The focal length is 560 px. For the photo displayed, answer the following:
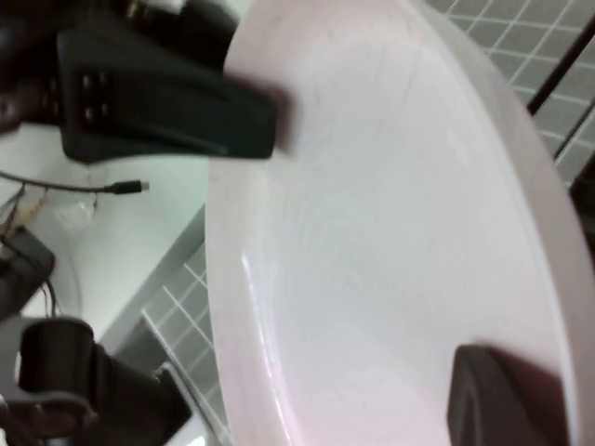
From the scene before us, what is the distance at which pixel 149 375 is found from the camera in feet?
1.889

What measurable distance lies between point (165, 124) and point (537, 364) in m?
0.137

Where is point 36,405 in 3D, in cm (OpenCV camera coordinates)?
(-21.2, 14.0, 46.5)

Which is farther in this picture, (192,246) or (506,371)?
(192,246)

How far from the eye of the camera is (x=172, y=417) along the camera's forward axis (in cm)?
57.7

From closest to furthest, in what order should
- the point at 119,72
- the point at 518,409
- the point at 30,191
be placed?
the point at 518,409 → the point at 119,72 → the point at 30,191

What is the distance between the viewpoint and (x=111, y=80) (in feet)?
0.616

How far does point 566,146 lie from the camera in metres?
0.481

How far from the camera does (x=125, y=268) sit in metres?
0.780

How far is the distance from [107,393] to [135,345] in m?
0.182

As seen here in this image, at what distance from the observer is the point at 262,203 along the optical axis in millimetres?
230

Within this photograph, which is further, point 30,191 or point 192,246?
point 30,191

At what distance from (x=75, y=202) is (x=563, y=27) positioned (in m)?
0.779

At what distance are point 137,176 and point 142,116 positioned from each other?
73.4cm

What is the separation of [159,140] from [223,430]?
0.406m

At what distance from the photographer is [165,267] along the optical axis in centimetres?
74.4

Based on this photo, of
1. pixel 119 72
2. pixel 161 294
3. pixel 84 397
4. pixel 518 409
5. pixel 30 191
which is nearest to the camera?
pixel 518 409

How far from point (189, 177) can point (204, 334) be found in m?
0.263

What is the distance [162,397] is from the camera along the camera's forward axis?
57.1cm

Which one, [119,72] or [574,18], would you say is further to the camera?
[574,18]

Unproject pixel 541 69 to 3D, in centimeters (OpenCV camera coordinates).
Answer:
(23.2, -15.7, 53.7)

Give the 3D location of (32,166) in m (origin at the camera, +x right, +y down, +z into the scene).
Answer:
(-0.517, -0.134, 1.115)

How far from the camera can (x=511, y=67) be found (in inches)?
22.09
